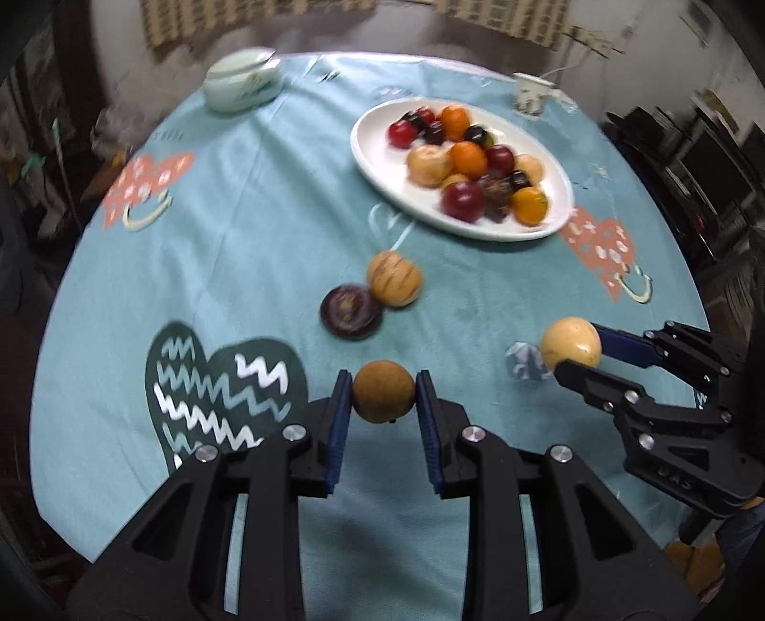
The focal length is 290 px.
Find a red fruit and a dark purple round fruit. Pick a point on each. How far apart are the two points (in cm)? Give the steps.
Red fruit: at (463, 203), depth ≈ 22.7 cm
Dark purple round fruit: at (352, 313), depth ≈ 19.6 cm
Offset in the image plane ≈ 12.5 cm
Depth offset = 22.7 - 19.6 = 3.1 cm
Straight-line distance = √(offset in the image plane² + depth offset²) = √(12.5² + 3.1²) = 12.9 cm
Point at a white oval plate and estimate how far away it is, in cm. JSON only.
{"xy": [381, 162], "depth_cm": 28.2}
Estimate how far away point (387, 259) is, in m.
0.204
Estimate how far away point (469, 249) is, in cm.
24.3
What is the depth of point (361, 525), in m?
0.146
